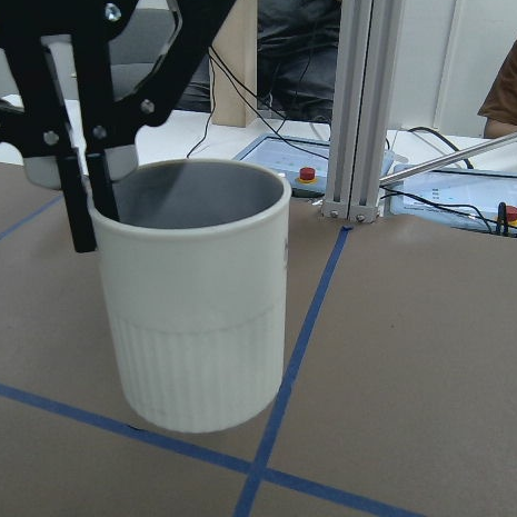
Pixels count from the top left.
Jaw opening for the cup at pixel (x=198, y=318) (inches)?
3.1 in
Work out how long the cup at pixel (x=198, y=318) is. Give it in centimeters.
13.0 cm
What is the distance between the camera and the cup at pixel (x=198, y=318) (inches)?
8.1 in
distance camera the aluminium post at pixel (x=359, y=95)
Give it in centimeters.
56.9 cm
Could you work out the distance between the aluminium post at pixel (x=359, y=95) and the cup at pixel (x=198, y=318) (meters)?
0.439 m
